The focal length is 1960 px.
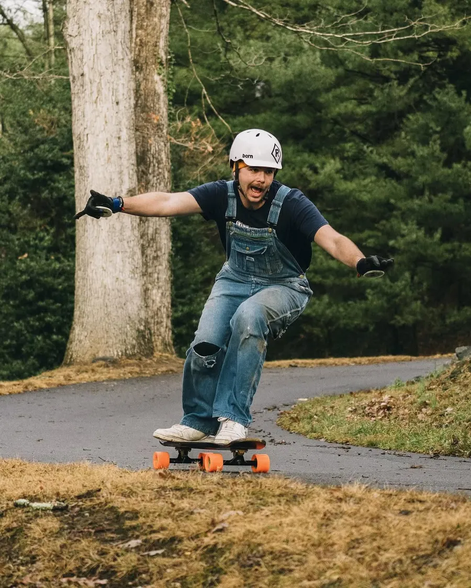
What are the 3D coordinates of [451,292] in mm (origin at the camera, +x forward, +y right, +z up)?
(60250, 6637, 48)

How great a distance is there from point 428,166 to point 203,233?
6.92 m

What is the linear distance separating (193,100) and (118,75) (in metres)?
32.9

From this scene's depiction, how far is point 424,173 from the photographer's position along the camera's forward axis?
55281mm

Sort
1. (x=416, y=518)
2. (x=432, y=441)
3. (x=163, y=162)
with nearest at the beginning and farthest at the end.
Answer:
(x=416, y=518) → (x=432, y=441) → (x=163, y=162)

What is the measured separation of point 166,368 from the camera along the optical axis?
31516mm

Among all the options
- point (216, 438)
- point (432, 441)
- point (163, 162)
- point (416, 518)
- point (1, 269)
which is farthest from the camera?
point (1, 269)

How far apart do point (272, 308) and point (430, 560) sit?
4519 millimetres

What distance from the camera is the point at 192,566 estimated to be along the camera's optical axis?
27.8ft

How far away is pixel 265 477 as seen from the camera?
1080 centimetres

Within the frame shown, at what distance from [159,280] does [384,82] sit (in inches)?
1084

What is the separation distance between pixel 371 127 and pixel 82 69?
3171 cm

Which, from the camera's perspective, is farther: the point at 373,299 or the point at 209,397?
the point at 373,299

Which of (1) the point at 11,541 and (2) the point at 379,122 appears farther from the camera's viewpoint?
(2) the point at 379,122

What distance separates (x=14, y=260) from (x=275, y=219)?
31.9 m

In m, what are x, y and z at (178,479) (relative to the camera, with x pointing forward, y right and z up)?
(10.81, -0.32, -1.02)

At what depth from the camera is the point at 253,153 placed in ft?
40.4

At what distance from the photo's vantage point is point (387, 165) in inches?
2359

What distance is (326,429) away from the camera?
19.5 meters

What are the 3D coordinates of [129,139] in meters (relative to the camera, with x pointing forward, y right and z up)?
(31.30, -1.69, 2.47)

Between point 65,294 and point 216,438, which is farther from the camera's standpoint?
point 65,294

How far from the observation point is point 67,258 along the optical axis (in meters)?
44.8

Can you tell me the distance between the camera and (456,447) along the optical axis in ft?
53.8
